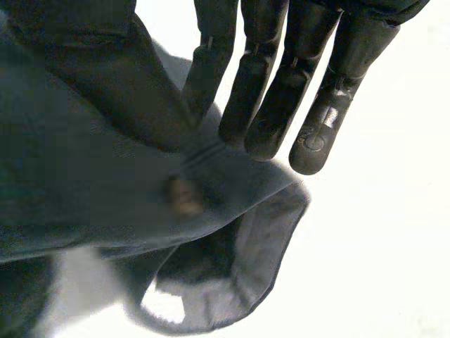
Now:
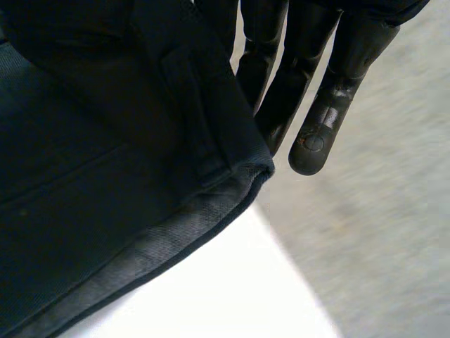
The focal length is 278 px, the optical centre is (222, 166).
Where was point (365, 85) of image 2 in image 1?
[385, 64]
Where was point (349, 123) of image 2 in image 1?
[369, 99]
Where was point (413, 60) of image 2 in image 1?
[430, 41]
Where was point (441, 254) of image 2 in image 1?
out of view
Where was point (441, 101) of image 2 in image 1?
out of view
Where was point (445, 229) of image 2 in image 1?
out of view
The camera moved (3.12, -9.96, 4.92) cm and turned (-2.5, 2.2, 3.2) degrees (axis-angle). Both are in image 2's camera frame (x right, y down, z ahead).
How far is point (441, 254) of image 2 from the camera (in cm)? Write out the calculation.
Match in image 1: out of view, so can't triangulate
Depth by eye ≈ 49.9 cm
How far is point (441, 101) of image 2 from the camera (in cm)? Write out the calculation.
Match in image 1: out of view, so can't triangulate
Depth by eye ≈ 46.8 cm
